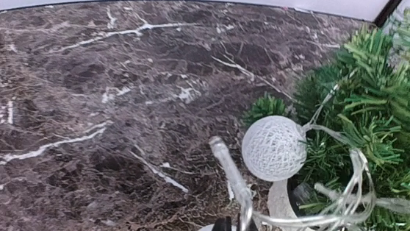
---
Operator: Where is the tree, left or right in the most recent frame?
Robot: right
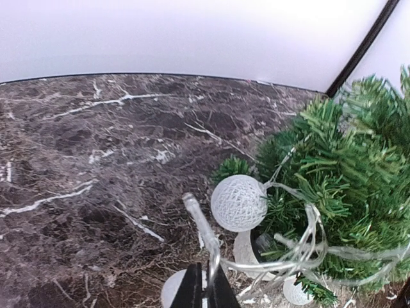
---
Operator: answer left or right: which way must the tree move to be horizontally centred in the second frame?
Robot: left
